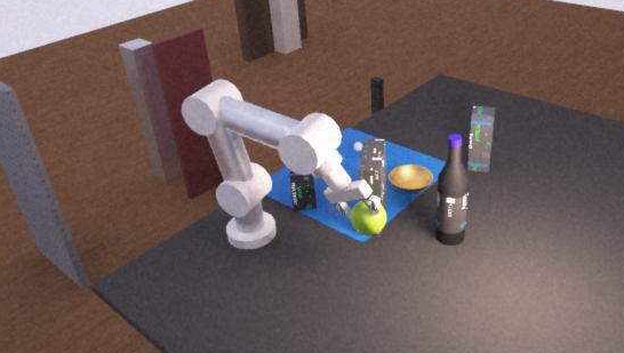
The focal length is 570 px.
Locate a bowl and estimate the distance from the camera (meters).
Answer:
(410, 178), 1.703 meters

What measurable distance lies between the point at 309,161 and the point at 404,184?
0.556 meters

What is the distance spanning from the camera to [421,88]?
225.0 cm

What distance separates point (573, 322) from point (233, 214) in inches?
33.07

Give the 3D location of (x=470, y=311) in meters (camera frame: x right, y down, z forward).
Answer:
(0.356, 0.303, 1.258)

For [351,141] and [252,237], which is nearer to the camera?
[252,237]

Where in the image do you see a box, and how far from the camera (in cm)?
(481, 138), 165.4 cm

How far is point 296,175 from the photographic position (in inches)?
65.03

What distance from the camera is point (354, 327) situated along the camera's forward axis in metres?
1.254

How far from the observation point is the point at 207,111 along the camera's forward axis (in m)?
1.315

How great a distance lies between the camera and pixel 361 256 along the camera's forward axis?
4.740 feet

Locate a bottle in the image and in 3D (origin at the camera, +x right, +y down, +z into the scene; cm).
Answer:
(452, 197), at (34.2, 5.0, 136.3)

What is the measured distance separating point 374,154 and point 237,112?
0.374m

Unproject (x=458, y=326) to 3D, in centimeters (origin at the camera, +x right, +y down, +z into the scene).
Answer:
(32.1, 32.7, 122.7)

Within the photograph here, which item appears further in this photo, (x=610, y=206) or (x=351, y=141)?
(x=351, y=141)

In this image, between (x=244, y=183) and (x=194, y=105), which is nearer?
(x=194, y=105)

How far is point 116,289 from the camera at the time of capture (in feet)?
4.691

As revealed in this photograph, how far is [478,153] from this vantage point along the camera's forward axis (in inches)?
66.33

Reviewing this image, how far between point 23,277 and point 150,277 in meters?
1.500

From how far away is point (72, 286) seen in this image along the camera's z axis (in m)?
2.570
